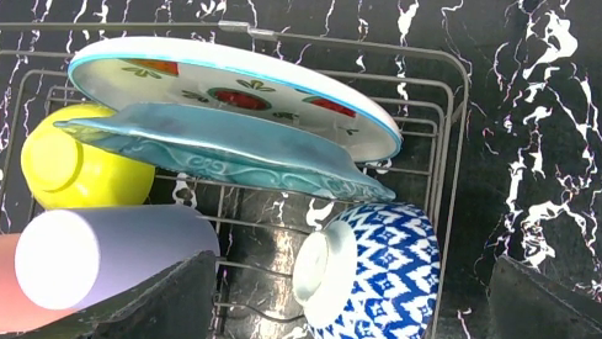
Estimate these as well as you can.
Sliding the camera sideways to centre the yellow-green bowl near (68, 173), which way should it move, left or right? left
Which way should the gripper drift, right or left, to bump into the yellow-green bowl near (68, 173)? left
